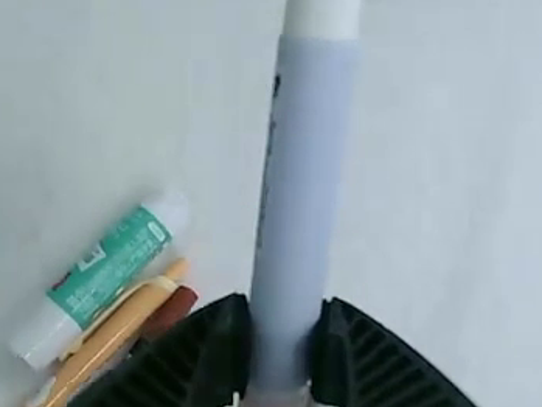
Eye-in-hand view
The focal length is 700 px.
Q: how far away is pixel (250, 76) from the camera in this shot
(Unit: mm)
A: 327
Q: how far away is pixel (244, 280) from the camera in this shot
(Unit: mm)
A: 303
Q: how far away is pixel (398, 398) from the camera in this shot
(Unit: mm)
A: 102
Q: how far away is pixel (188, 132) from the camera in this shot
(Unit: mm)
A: 314
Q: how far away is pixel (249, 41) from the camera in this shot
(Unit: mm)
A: 332
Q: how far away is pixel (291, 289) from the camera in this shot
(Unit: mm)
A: 129
